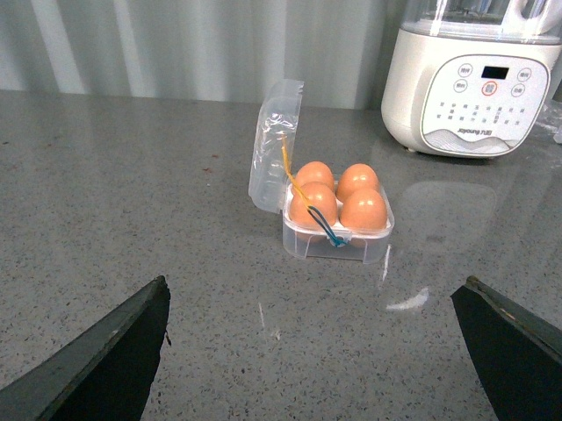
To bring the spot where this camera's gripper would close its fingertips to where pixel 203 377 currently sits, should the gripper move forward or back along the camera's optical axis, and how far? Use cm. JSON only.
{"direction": "forward", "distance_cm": 11.1}

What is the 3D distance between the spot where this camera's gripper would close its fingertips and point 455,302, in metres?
0.043

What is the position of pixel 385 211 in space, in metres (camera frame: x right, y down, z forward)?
(0.089, -0.003, 0.300)

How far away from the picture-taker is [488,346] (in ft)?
0.284

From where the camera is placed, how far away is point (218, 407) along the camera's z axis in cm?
19.8

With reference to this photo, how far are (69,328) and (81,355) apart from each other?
20.6 centimetres

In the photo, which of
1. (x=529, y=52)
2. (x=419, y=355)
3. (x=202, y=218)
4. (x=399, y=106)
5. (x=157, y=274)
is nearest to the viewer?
(x=419, y=355)

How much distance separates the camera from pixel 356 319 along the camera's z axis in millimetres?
257

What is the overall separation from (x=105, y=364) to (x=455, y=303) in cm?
9.2

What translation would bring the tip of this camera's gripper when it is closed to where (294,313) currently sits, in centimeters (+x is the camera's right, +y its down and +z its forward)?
(0.1, 5.1, 15.7)

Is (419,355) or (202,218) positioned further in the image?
(202,218)

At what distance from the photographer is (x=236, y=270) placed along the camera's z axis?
11.61 inches

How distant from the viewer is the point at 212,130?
0.590m

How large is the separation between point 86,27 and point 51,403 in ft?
2.646

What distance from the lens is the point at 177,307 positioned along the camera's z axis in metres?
0.258

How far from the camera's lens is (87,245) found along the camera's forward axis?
0.314m

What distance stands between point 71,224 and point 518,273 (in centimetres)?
42.1

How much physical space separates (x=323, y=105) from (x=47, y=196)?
54.5cm

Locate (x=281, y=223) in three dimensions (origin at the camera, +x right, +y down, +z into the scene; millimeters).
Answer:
(1, 8, 358)

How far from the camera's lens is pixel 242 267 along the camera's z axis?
299mm

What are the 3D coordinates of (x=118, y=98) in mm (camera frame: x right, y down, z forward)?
(-338, -245, 727)

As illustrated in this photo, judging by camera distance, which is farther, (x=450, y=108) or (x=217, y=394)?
(x=450, y=108)

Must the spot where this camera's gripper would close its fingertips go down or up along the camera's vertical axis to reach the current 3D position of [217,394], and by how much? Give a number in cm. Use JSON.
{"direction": "down", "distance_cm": 8.4}

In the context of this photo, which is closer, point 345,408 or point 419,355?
point 345,408

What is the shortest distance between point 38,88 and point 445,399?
89.6cm

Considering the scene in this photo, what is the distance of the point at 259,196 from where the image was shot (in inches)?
11.14

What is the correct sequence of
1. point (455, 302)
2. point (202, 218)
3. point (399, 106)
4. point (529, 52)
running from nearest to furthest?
point (455, 302) < point (202, 218) < point (529, 52) < point (399, 106)
